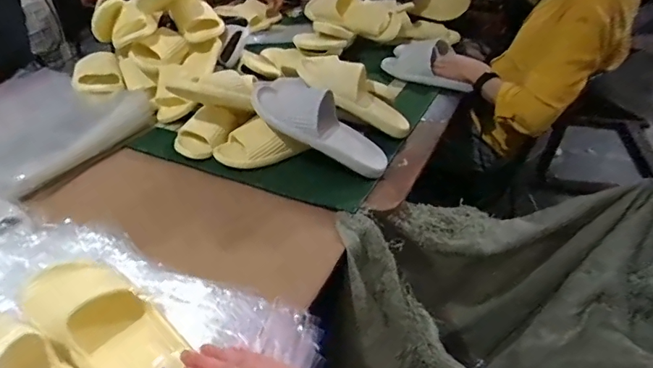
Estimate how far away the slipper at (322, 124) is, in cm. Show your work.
Opposite edges: (253, 89), (387, 160)
True size across the view ≈ 28.9 cm
Size in pixels = √((387 − 253)² + (160 − 89)²) = 152 px
Focal length ≈ 450 px
Depth = focal length × true size ÷ size in pixels = 450 × 28.9 ÷ 152 = 85.6 cm
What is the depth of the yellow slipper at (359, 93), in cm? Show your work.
Opposite edges: (303, 58), (406, 136)
True size across the view ≈ 27.8 cm
Size in pixels = √((406 − 303)² + (136 − 58)²) = 129 px
Depth = focal length × true size ÷ size in pixels = 450 × 27.8 ÷ 129 = 97.0 cm
